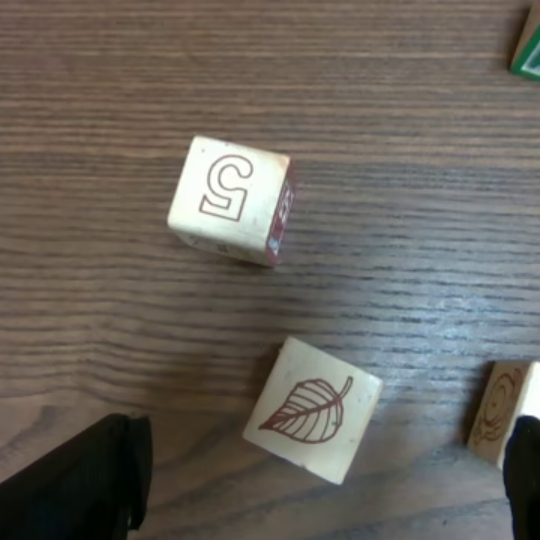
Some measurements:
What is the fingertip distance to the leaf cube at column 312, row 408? 0.04 metres.
